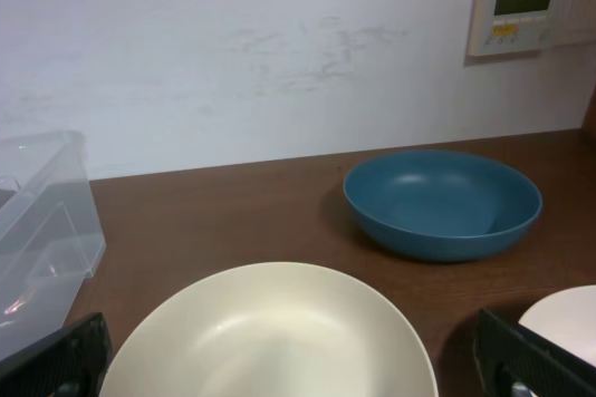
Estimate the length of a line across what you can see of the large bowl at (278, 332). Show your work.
Real span ~ 19.2 cm
Opposite edges: (133, 332), (415, 332)
Span in pixels = 415 - 133 = 282 px
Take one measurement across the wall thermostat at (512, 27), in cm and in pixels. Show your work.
Real span ~ 12.3 cm
Opposite edges: (472, 27), (549, 27)
Span in pixels = 549 - 472 = 77 px
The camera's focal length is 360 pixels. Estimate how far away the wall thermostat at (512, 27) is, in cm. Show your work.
Distance = focal length * real span / span in pixels = 360 * 12.3 / 77 = 57.5 cm
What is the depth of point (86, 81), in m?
0.551
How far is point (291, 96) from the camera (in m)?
0.582
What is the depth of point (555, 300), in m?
0.250
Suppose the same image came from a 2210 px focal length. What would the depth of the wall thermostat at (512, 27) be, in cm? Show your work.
Distance = focal length * real span / span in pixels = 2210 * 12.3 / 77 = 353.0 cm
